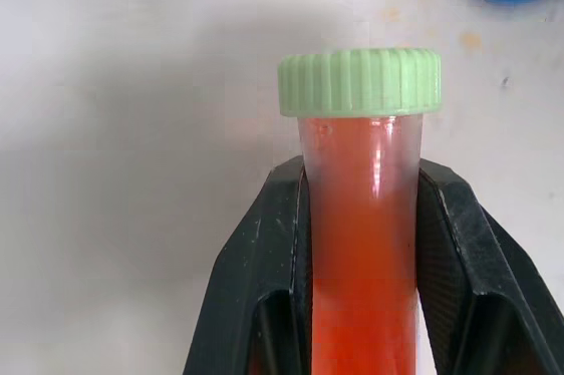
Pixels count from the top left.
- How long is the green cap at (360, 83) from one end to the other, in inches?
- approx. 1.3 inches
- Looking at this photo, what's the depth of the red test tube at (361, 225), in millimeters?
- approx. 77 millimeters
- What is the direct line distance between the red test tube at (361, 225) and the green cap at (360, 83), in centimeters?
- approx. 2.7 centimeters
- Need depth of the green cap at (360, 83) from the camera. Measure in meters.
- approx. 0.073 meters
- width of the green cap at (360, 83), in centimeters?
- approx. 1.3 centimeters
